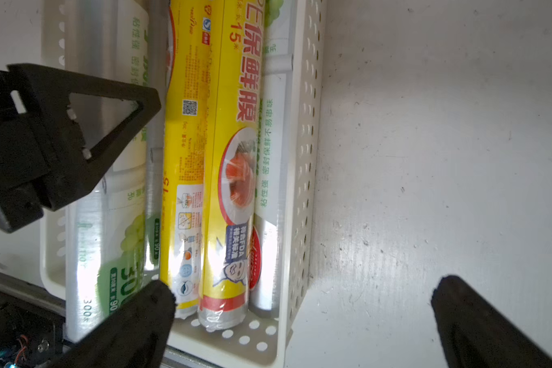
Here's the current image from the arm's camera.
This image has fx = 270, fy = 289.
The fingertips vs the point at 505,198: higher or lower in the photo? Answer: lower
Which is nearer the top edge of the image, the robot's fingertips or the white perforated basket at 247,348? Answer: the robot's fingertips
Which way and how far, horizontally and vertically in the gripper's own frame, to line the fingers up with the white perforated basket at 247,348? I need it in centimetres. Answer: left by 4.0 centimetres, down by 13.0 centimetres
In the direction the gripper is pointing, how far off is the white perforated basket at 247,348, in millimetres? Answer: about 56 millimetres
